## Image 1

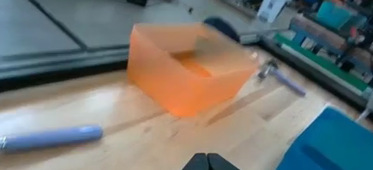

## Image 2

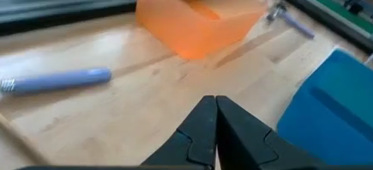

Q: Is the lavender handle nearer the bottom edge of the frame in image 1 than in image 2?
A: yes
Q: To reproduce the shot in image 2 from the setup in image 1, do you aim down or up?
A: down
